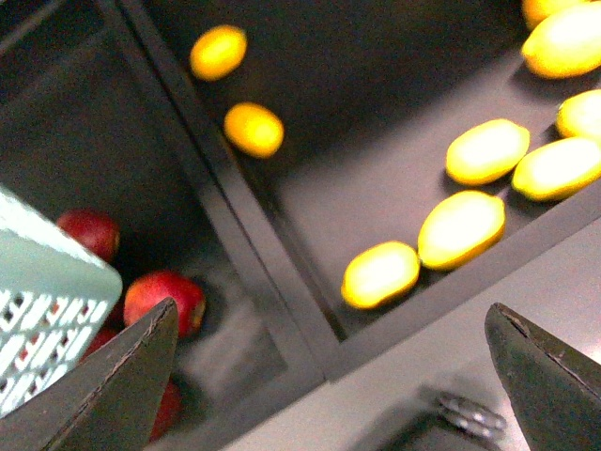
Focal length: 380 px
[INFO] the dark tray @ (376, 169) distance from the basket @ (47, 291): 33.8 centimetres
[INFO] viewer distance to the basket @ (47, 291): 23.4 centimetres
[INFO] estimated depth of the point at (281, 173): 46.4 centimetres
[INFO] real distance the point at (105, 306) to the point at (214, 144): 22.1 centimetres
[INFO] depth reading for the dark tray @ (376, 169): 43.6 centimetres
[INFO] the point at (48, 287) distance to camera: 23.4 centimetres
[INFO] camera depth of the point at (335, 218): 42.9 centimetres
[INFO] closer: the point at (372, 307) or the point at (145, 320): The point at (145, 320)
